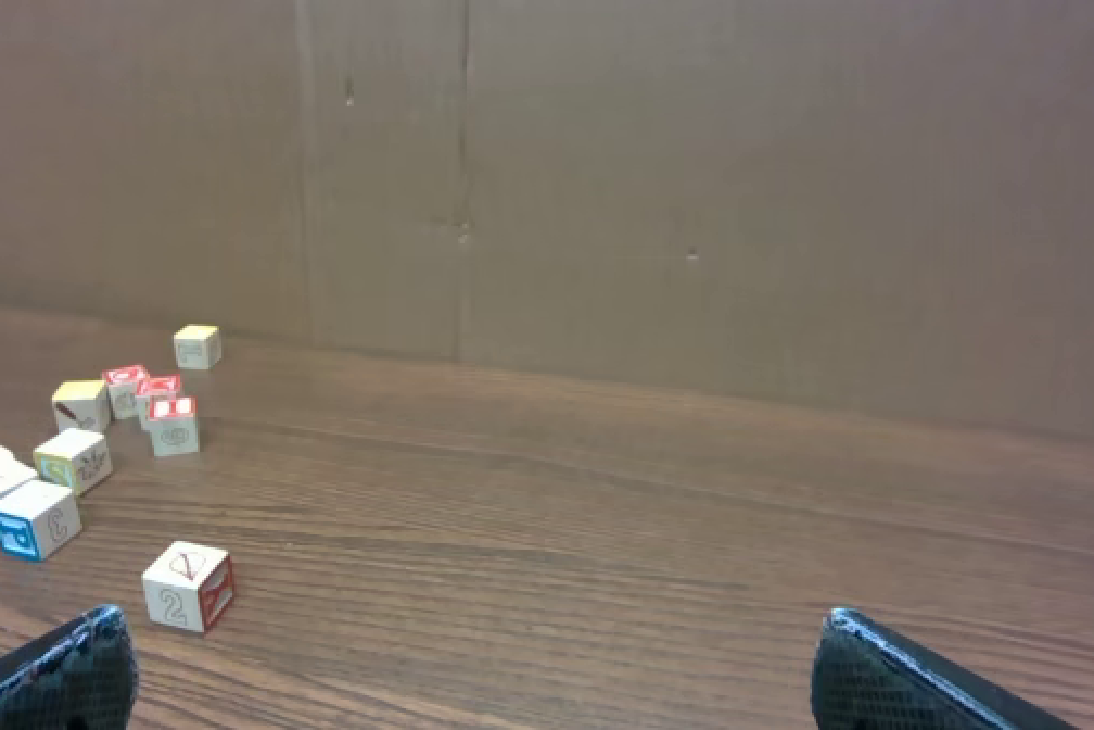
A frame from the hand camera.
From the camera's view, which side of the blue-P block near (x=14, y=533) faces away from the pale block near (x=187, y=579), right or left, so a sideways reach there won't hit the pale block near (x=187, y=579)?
left

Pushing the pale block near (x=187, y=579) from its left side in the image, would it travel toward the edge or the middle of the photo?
the middle

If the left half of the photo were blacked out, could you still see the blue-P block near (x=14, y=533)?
no

